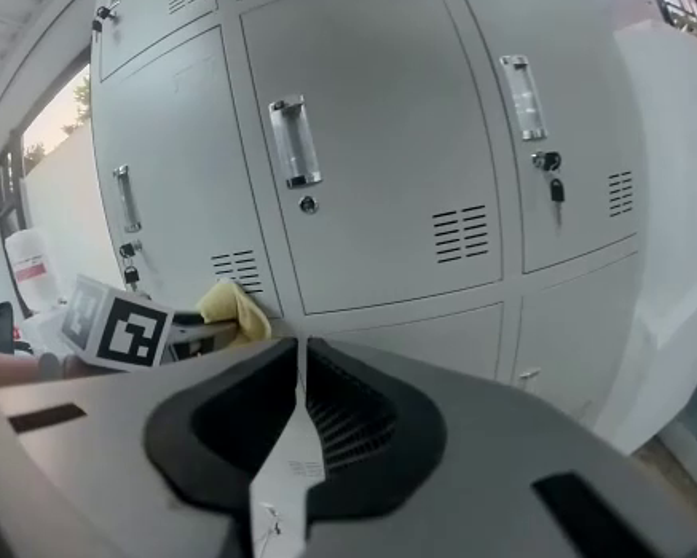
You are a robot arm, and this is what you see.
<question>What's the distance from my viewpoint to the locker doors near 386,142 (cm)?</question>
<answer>24.3</answer>
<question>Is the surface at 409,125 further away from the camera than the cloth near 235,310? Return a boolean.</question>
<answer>false</answer>
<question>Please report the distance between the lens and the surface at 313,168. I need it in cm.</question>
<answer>25.4</answer>
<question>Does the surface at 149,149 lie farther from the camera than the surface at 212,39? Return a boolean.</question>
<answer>true</answer>
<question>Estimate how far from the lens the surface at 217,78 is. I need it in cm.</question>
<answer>20.8</answer>
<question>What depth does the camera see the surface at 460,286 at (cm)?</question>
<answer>30.4</answer>
